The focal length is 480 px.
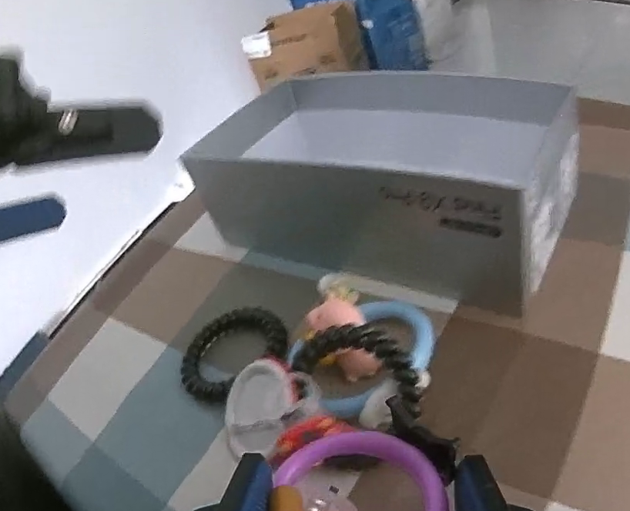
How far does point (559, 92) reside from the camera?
19.5 centimetres

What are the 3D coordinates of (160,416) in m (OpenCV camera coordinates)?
(-0.072, 0.071, 0.200)

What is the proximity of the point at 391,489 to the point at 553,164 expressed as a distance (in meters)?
0.137

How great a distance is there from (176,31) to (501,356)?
116.7 centimetres

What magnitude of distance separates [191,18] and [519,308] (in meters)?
1.184

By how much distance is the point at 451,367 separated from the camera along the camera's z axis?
172 millimetres

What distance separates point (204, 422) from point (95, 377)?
88 mm

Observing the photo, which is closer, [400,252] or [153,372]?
[400,252]

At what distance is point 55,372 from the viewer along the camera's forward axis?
0.830 feet

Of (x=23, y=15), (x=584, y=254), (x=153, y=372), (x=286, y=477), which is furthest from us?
(x=23, y=15)

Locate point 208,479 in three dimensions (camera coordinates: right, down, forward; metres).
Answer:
(-0.043, 0.085, 0.167)

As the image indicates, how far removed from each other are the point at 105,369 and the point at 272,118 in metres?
0.180

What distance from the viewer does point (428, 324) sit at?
180 millimetres

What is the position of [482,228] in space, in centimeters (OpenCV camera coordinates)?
(5.8, -1.1, 16.1)

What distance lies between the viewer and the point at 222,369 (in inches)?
8.24

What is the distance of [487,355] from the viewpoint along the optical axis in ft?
0.557

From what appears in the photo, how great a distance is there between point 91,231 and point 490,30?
5.353 ft

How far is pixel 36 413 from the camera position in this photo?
0.232 meters

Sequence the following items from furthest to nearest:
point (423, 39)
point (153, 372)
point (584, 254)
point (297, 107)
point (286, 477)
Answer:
point (423, 39)
point (297, 107)
point (153, 372)
point (584, 254)
point (286, 477)

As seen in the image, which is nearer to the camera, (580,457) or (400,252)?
(580,457)

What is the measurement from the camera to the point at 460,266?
18.1 centimetres

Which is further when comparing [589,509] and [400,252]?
[400,252]

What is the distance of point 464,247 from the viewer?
0.173 m
